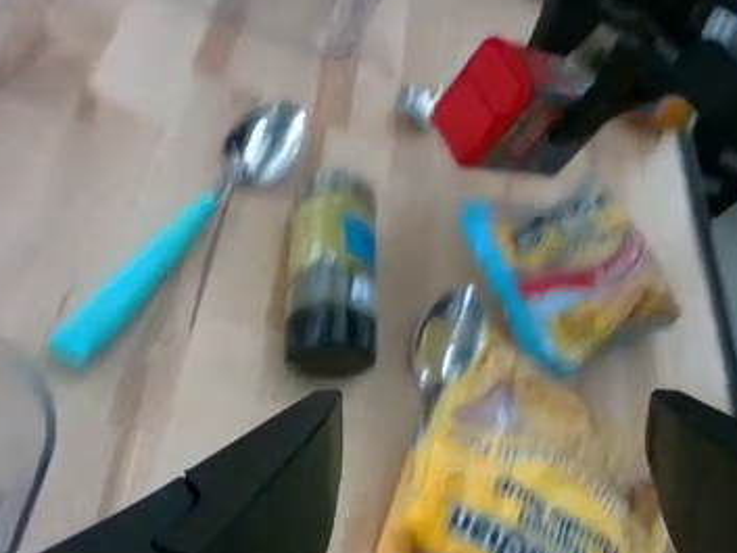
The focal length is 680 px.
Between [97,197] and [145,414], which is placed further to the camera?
[97,197]

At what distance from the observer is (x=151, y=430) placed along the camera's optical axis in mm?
300

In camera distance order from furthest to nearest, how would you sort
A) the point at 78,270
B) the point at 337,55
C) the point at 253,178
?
the point at 337,55 > the point at 253,178 > the point at 78,270

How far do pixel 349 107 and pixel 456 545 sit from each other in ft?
0.936

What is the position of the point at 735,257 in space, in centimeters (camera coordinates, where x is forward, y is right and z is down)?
(207.9, 119.2, -6.2)

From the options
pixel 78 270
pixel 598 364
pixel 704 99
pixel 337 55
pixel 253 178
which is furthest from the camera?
pixel 337 55

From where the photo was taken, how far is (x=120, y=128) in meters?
0.375

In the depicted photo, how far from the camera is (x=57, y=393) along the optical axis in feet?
0.964

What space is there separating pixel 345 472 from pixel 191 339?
0.097m

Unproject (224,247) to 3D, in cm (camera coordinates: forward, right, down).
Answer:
(36.2, -7.4, -1.5)

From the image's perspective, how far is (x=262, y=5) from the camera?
471mm

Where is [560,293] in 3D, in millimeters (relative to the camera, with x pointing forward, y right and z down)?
(390, 114, 10)

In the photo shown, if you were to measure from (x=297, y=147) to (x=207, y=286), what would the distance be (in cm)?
10.4

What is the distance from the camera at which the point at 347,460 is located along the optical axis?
12.80 inches

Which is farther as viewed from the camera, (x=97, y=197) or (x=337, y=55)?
(x=337, y=55)

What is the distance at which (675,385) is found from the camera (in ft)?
1.436

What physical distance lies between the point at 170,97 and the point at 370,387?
20.1 cm

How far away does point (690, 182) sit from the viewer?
1.891ft

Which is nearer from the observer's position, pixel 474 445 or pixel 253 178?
pixel 474 445

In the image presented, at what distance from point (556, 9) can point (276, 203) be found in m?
0.190

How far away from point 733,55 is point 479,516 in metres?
0.240

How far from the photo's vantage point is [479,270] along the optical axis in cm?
42.3

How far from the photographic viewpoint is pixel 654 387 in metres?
0.429
